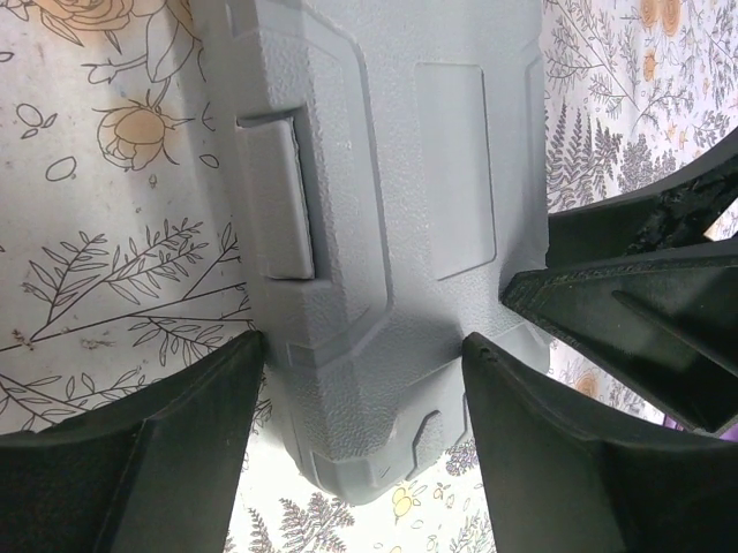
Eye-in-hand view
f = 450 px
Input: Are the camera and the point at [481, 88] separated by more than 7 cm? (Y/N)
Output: Y
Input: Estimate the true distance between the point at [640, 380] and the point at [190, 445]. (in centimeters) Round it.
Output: 14
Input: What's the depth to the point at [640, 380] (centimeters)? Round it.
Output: 15
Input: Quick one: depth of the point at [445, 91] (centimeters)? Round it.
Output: 13
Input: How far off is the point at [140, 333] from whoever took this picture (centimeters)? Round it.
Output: 13
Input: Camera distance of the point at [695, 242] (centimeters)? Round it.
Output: 19
